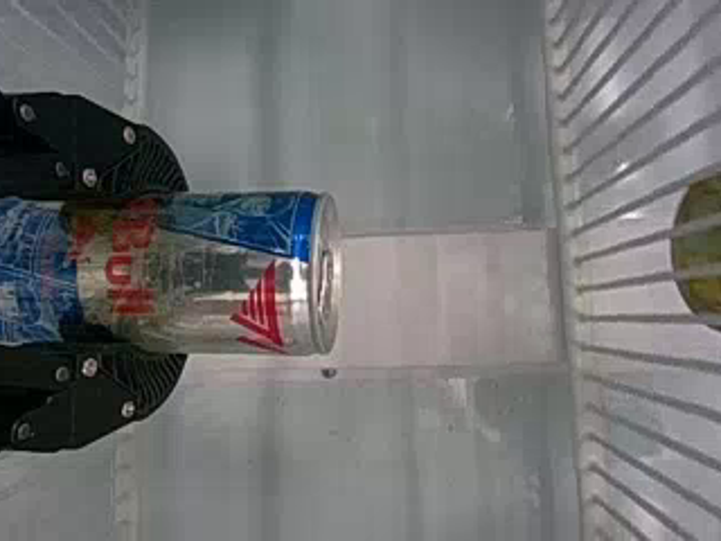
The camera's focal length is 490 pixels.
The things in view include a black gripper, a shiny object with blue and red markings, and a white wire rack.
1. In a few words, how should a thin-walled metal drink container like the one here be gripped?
Gently, to avoid denting it
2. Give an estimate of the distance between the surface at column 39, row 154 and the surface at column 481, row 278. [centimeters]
About 24.9 centimeters.
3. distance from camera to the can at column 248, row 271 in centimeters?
About 13.5 centimeters.
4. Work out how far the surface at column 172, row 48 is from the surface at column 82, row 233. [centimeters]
About 25.6 centimeters.
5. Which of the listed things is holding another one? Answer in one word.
Gripper
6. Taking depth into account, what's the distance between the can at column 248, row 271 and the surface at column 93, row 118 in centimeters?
About 6.0 centimeters.
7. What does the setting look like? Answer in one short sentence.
It looks like a pale, smooth-walled compartment with white wire racks at the sides.
